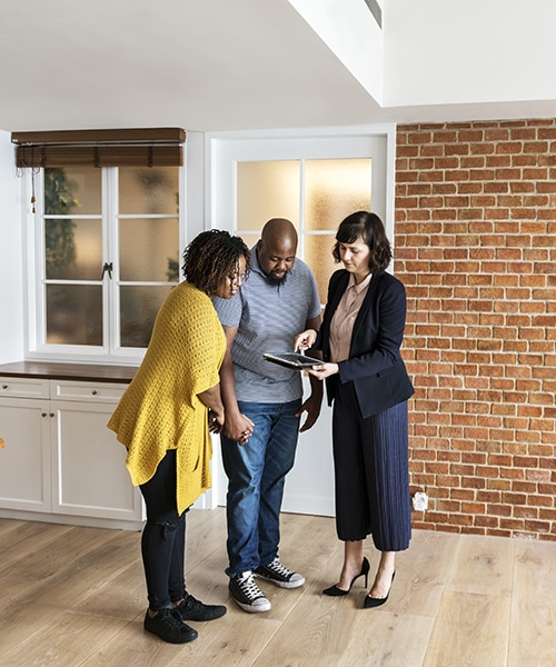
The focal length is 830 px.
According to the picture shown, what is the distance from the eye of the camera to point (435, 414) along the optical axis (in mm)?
4516

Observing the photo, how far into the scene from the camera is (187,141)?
16.0 feet

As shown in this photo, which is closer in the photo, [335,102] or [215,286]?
[215,286]

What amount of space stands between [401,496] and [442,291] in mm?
1410

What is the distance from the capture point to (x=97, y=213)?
5098 millimetres

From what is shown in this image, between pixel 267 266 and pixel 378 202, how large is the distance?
1.43 meters

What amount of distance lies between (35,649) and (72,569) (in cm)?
84

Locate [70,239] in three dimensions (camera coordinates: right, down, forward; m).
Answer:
(-1.28, -0.58, 5.17)

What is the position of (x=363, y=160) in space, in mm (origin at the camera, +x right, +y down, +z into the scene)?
(476, -968, 4672)

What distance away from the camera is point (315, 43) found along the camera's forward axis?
2.96 m

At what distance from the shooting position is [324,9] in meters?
2.93

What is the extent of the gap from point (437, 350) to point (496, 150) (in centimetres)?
109

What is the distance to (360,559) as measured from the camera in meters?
3.65

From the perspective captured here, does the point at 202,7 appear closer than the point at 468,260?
Yes

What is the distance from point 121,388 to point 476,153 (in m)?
2.25

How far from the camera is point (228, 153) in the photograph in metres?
4.88

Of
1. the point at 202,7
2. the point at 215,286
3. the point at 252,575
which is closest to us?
the point at 202,7

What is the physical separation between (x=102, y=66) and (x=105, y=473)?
2.16m

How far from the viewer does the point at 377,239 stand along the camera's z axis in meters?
3.34

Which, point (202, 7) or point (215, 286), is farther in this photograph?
point (215, 286)

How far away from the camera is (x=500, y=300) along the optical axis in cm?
438

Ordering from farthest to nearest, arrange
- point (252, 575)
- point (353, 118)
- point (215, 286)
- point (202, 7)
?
point (353, 118) > point (252, 575) > point (215, 286) > point (202, 7)

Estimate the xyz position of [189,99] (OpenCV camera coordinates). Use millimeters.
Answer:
(-418, -1107, 3945)
